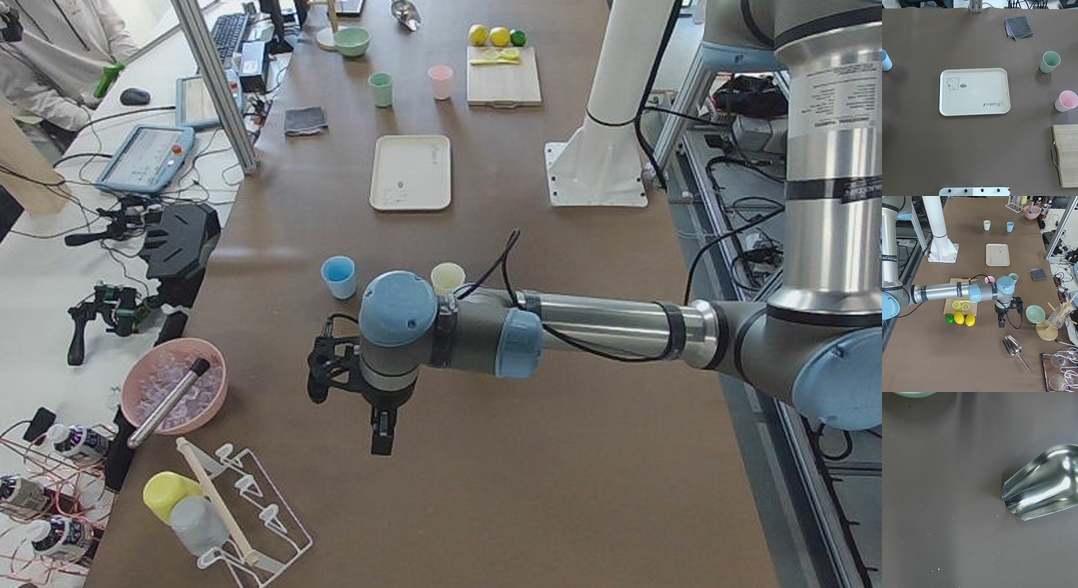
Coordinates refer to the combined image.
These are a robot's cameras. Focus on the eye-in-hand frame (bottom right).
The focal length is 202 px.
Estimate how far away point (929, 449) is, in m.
0.337
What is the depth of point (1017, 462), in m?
0.343
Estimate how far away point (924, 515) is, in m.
0.335
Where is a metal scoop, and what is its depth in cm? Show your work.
Pixel: (1051, 480)
Edges: (1052, 447), (1072, 506)
Span in the image = √((1072 − 1052)² + (506 − 447)²) = 62 px
Physical span ≈ 10.0 cm
Depth = focal length × physical span / span in the image = 202 × 10.0 / 62 = 32.6 cm
